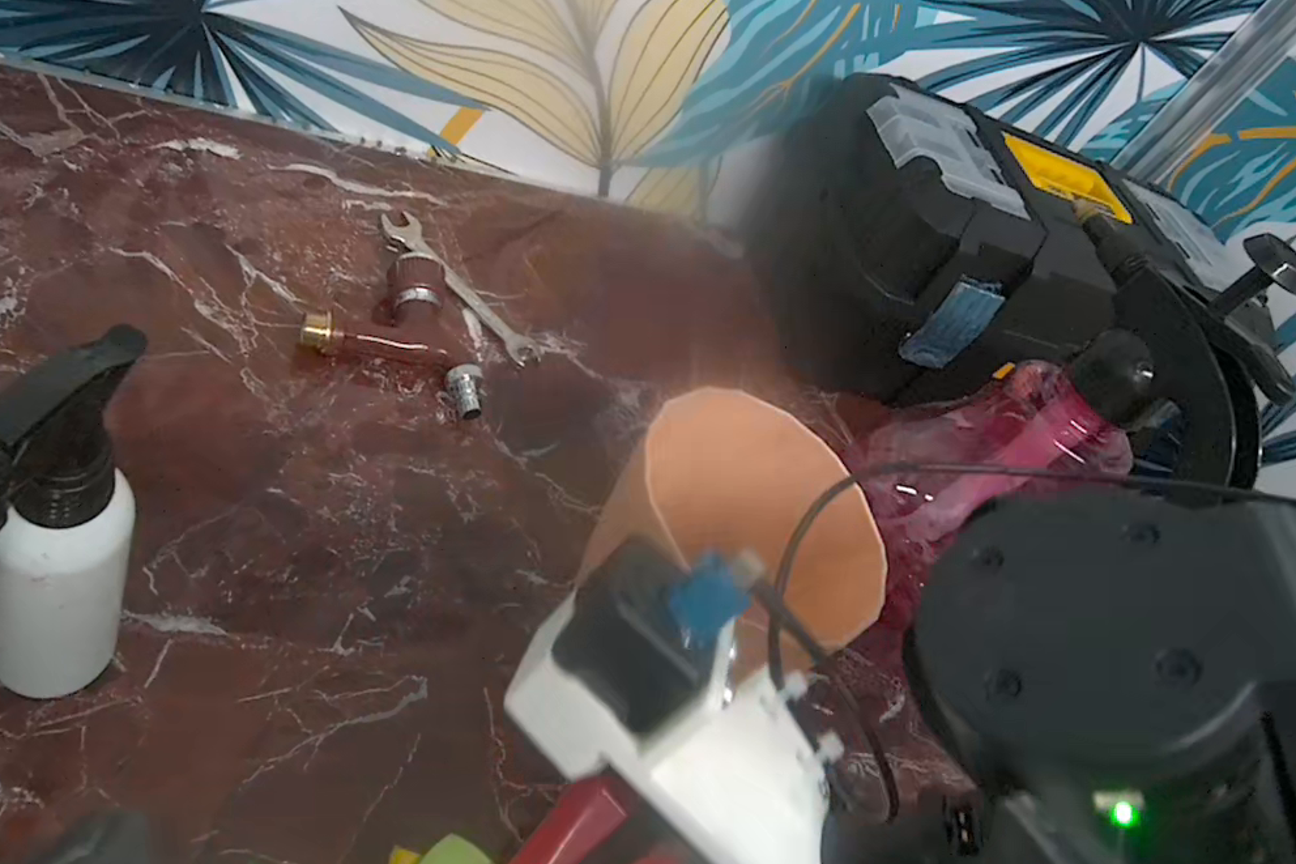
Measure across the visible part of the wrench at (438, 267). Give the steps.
Real size ≈ 14.8 cm
Edge pixels: (385, 214), (532, 361)
Size in the image = sqrt((532 - 385)^2 + (361 - 214)^2) = 208 px
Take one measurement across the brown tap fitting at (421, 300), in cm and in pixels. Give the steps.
Real size ≈ 6.9 cm
Edge pixels: (394, 362), (438, 263)
Size in the image = sqrt((438 - 394)^2 + (362 - 263)^2) = 108 px
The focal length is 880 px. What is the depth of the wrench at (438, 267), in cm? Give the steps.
Depth = focal length * real size / size in the image = 880 * 14.8 / 208 = 62.6 cm
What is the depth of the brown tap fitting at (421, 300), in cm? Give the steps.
Depth = focal length * real size / size in the image = 880 * 6.9 / 108 = 56.2 cm
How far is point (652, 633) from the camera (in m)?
0.203
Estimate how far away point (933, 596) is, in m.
0.182
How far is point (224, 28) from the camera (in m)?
0.625
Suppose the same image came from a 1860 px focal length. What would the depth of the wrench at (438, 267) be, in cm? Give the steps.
Depth = focal length * real size / size in the image = 1860 * 14.8 / 208 = 132.3 cm
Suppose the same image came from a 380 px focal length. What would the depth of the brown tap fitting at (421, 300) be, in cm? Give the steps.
Depth = focal length * real size / size in the image = 380 * 6.9 / 108 = 24.3 cm
